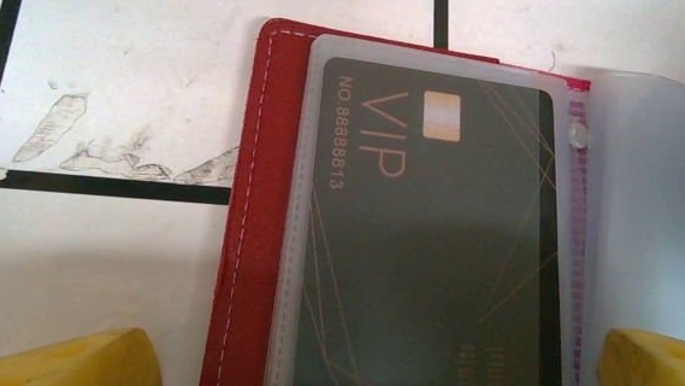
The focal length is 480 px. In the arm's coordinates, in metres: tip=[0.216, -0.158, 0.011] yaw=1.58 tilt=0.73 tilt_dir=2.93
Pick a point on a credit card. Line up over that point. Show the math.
Credit card: pixel (426, 355)
Where the gripper would land: (374, 351)
Offset right in the image ≈ 0.009 m
Offset up in the image ≈ 0.000 m
Image right, in the arm's axes = (cos(yaw), sin(yaw)) = (cos(1.58), sin(1.58)) = (-0.009, 1.000)
Image up, in the arm's axes = (-sin(yaw), cos(yaw)) = (-1.000, -0.009)
Move = offset right * image right + offset up * image up = 0.009 * (-0.009, 1.000) + 0.000 * (-1.000, -0.009) = (0.000, 0.009) m
New position = tip + move = (0.216, -0.158) + (0.000, 0.009) = (0.216, -0.149) m
Length of the move = sqrt(0.000^2 + 0.009^2) = 0.009 m
Lined up already (within 0.02 m)? 0.009 < 0.02, so yes
